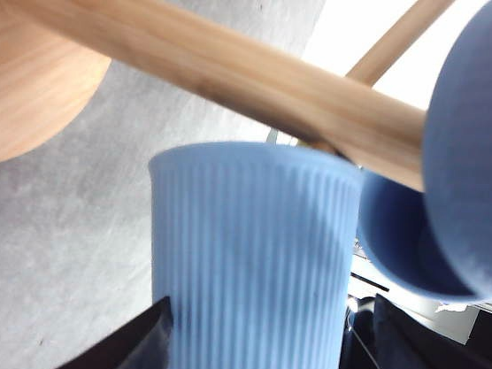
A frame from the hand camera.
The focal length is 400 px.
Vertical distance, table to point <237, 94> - 4 inches
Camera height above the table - 6 inches
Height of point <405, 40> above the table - 6 inches
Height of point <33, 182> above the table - 0 inches
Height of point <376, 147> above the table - 6 inches
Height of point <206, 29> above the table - 3 inches
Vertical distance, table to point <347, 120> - 6 inches
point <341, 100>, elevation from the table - 5 inches
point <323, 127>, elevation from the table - 5 inches
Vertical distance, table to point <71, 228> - 0 inches
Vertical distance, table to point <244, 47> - 4 inches
